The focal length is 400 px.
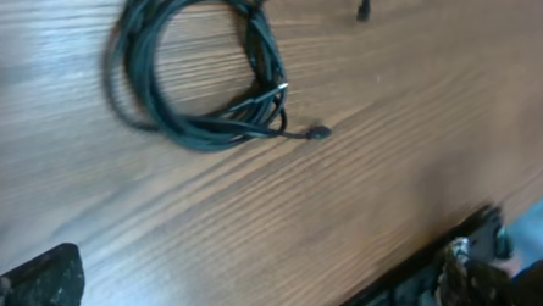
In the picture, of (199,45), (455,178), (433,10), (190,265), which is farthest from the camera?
(455,178)

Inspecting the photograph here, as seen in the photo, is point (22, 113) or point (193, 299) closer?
point (22, 113)

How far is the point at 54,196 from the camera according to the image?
0.840ft

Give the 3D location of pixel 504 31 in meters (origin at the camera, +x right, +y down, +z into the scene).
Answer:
(0.321, -0.168, 0.535)

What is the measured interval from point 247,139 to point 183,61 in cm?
8.0

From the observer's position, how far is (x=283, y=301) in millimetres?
388

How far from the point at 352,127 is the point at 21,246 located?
294 millimetres

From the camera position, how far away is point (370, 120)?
16.24 inches

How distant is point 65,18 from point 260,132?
0.513ft

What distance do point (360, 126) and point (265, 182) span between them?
123 mm

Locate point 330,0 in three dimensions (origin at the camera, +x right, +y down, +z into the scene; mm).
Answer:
(54, -140, 355)

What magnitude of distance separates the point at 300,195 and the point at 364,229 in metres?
0.105

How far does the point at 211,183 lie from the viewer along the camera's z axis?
320 mm

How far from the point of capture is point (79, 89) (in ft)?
0.826

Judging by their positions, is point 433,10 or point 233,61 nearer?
point 233,61

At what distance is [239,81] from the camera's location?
317 mm

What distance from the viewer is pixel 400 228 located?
0.475 meters

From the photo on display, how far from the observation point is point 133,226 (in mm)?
290

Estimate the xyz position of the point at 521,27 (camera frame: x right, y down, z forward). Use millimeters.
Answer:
(362, -182, 561)

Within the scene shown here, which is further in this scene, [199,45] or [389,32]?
[389,32]

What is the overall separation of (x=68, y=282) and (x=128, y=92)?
0.200 m

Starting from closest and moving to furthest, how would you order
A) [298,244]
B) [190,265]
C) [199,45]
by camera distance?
[199,45] < [190,265] < [298,244]

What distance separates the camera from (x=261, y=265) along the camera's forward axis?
36.4cm
